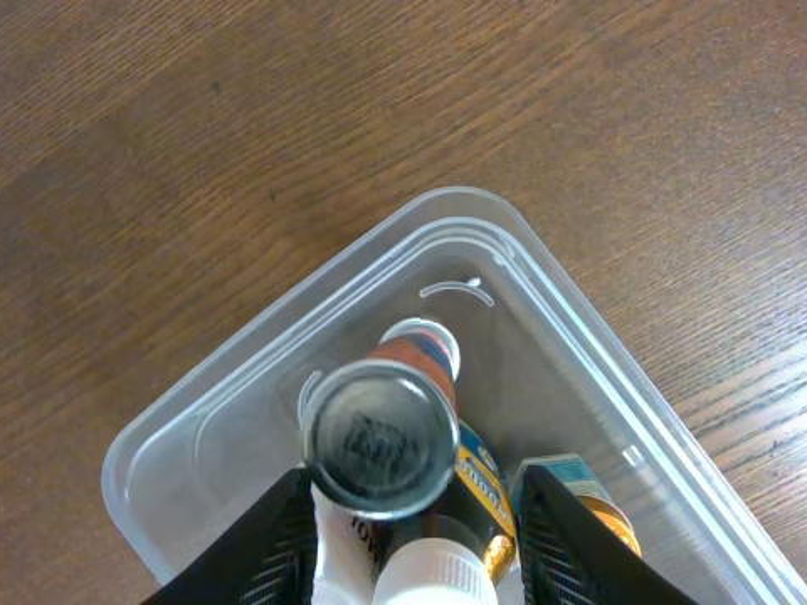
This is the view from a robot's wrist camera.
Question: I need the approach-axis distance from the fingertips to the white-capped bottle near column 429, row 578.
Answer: 1.0 cm

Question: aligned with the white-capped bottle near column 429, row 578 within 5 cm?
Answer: yes

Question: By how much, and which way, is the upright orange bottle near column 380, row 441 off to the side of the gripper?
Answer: 0.6 cm left

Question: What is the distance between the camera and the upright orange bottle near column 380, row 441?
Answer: 8.9 cm

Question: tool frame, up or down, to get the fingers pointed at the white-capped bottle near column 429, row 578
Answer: down

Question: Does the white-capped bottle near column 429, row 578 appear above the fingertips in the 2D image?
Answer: no

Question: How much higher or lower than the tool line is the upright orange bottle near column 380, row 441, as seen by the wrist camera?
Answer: 1.3 cm up

